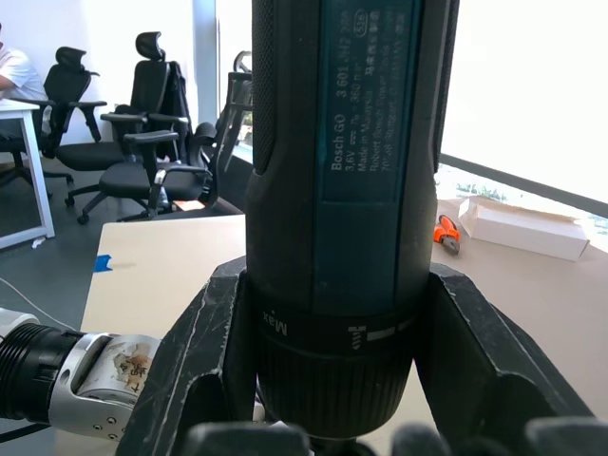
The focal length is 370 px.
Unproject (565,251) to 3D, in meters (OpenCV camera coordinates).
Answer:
(0.439, 0.042, 0.623)

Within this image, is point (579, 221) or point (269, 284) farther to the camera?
point (579, 221)

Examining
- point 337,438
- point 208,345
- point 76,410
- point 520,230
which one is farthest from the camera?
point 520,230

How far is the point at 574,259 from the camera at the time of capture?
63.2 cm

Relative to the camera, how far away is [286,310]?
71 millimetres

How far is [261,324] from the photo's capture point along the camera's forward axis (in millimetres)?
77

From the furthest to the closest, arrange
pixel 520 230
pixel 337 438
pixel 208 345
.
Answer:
pixel 520 230, pixel 337 438, pixel 208 345

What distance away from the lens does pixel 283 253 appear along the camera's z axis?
0.068 meters

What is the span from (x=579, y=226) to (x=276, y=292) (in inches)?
28.41

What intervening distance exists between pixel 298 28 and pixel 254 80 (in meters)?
0.013

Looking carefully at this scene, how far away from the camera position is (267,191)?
0.067 m

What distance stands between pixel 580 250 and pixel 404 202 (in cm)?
70.8

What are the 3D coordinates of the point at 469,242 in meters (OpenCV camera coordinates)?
(0.296, 0.029, 0.668)

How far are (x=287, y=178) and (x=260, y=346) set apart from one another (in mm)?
38

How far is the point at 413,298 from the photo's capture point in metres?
0.074

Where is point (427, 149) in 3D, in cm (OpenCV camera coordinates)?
(2.1, -1.3, 6.4)

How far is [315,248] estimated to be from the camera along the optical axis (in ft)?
0.215

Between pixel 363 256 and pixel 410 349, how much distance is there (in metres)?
0.029

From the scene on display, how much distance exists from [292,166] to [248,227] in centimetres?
1.8

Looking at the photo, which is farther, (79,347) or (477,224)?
(477,224)

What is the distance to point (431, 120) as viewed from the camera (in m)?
0.063

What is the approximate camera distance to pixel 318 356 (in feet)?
0.237

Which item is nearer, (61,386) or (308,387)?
(308,387)
